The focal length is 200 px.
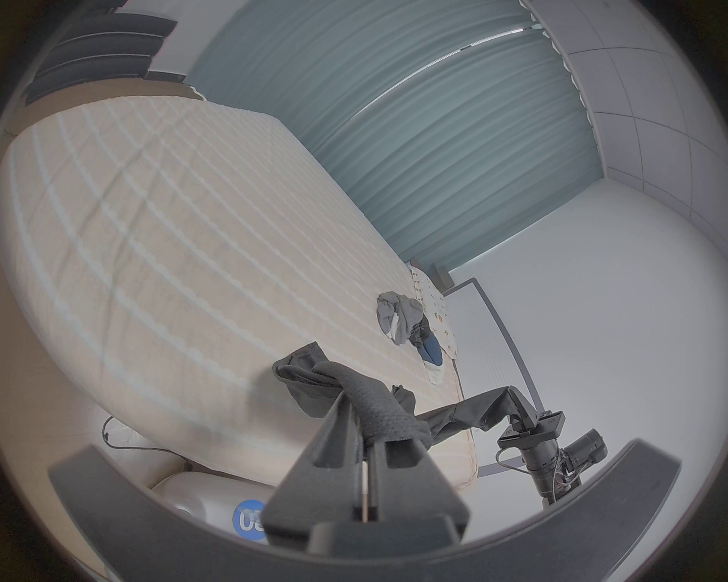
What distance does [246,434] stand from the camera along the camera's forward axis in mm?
216

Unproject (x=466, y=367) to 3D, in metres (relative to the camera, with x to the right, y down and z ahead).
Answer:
(0.702, 0.521, 1.179)

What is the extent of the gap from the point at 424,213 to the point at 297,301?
1.564 metres

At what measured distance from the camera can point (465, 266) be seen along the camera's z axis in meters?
1.883

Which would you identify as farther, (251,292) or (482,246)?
(482,246)

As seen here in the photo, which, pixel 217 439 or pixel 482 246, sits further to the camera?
pixel 482 246

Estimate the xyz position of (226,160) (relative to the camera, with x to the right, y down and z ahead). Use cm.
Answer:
(-39.7, -37.8, 43.3)

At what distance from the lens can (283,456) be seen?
23.8 centimetres

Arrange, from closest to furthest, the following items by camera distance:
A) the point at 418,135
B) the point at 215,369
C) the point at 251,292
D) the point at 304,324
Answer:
1. the point at 215,369
2. the point at 251,292
3. the point at 304,324
4. the point at 418,135

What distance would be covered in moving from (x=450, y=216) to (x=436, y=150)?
586mm

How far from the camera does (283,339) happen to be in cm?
36.2

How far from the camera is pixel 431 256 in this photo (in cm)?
191.1

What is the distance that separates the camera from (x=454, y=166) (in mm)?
1360

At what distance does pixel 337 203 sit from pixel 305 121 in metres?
0.935

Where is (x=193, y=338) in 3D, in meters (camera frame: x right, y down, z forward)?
(-0.244, 0.069, 0.223)

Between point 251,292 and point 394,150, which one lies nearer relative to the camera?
point 251,292

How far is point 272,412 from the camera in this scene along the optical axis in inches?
10.54

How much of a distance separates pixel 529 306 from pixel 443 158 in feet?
4.302

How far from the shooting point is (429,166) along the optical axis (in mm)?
1388

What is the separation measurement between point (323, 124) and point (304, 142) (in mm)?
210

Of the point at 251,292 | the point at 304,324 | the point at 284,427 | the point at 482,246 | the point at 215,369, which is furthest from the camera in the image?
the point at 482,246

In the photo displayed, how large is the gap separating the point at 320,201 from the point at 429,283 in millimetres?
1058

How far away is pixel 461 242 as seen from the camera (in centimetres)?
178.1
